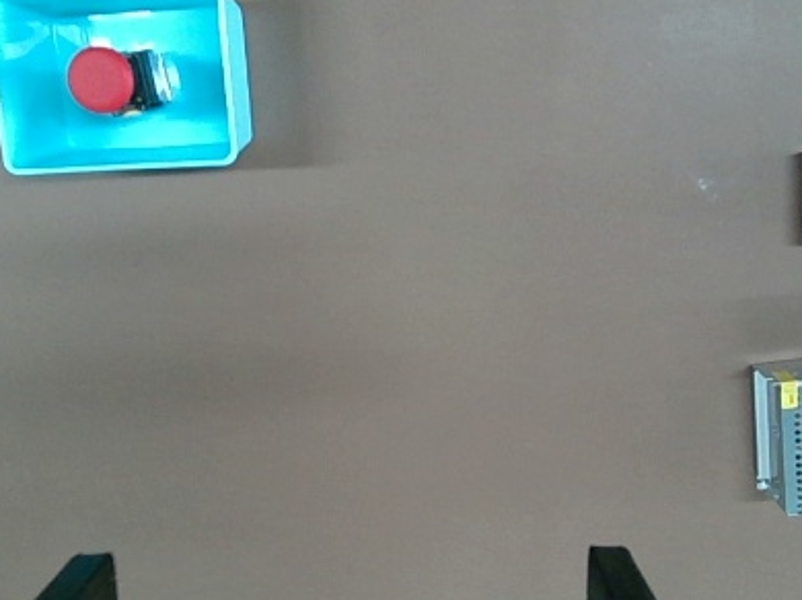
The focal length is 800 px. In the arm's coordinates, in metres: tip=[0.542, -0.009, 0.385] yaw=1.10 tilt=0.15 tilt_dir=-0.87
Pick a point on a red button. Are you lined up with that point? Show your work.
Red button: at (101, 83)
Spot straight below the gripper: (425, 232)
Gap right in the picture: about -0.182 m
Gap up in the picture: about 0.102 m
Picture right, in the arm's axes = (cos(yaw), sin(yaw)) = (cos(1.10), sin(1.10)) = (0.454, 0.891)
Picture up, in the arm's axes = (-sin(yaw), cos(yaw)) = (-0.891, 0.454)
Move = gap right * picture right + gap up * picture up = -0.182 * (0.454, 0.891) + 0.102 * (-0.891, 0.454) = (-0.174, -0.116) m
New position = tip + move = (0.542, -0.009) + (-0.174, -0.116) = (0.368, -0.125) m
Distance to move = sqrt((-0.174)^2 + (-0.116)^2) = 0.209 m
Lined up (within 0.02 m)? 0.209 >= 0.02, so no
